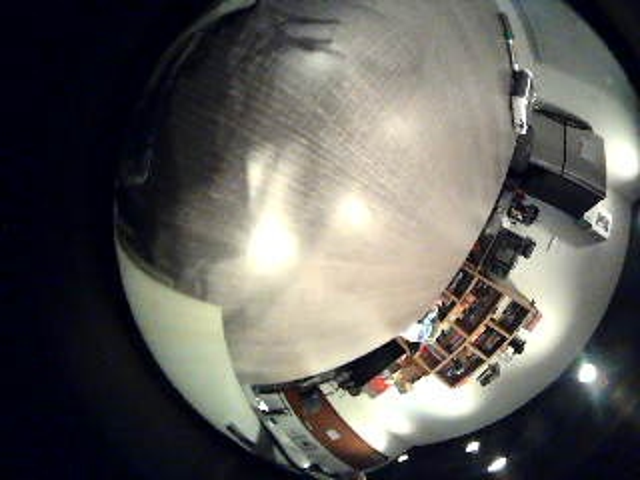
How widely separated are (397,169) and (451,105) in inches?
3.53

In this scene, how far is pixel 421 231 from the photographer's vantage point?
0.166m

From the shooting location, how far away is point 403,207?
0.129m

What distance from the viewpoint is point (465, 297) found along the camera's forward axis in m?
1.479

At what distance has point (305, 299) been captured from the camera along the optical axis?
3.92 inches

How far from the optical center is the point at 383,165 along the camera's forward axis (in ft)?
0.322

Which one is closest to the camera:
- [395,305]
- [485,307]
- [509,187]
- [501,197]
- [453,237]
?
[395,305]

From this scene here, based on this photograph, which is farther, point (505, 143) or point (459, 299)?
point (459, 299)

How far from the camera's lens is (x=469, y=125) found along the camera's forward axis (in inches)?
5.90

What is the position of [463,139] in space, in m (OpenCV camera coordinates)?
(0.092, -0.084, 0.151)

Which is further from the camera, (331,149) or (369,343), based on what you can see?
(369,343)

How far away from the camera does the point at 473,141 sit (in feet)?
0.558

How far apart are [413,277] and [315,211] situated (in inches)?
7.12

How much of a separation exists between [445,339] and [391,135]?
7.677 ft

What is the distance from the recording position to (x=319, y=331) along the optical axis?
0.126 meters

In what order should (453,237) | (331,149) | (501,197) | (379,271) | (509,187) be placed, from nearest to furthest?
(331,149), (379,271), (453,237), (509,187), (501,197)

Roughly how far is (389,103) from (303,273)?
12.5 cm

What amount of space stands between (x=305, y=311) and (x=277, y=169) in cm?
11.5

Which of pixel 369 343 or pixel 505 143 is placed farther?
pixel 505 143

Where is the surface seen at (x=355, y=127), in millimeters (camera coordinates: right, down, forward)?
(-16, -47, 76)

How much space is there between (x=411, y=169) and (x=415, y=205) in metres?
0.036

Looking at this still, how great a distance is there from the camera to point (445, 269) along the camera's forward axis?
0.315 meters

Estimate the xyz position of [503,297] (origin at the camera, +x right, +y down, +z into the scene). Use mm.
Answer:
(1304, 937, 1214)
